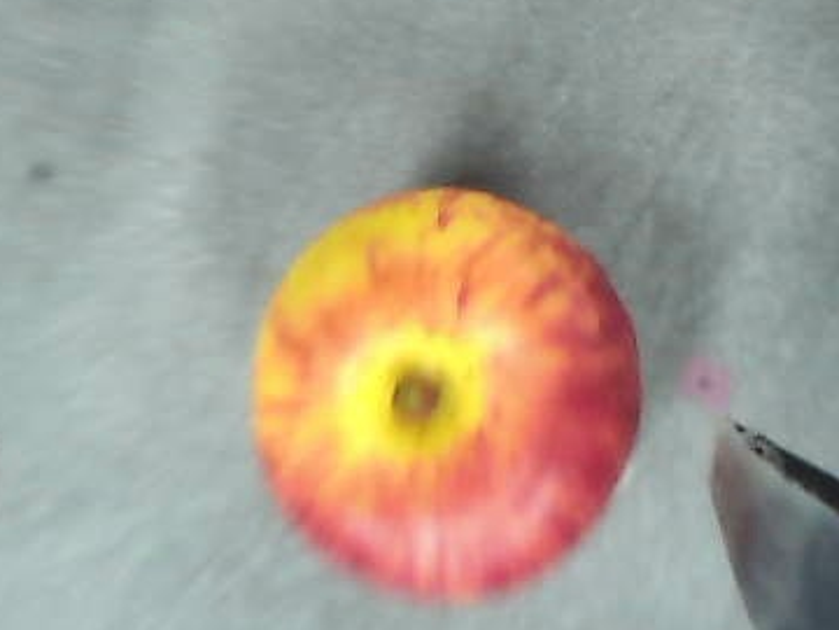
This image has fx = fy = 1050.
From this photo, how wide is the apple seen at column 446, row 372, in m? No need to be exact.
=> Around 0.07 metres across.
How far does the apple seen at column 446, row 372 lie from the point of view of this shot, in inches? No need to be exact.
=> Its depth is about 7 inches.
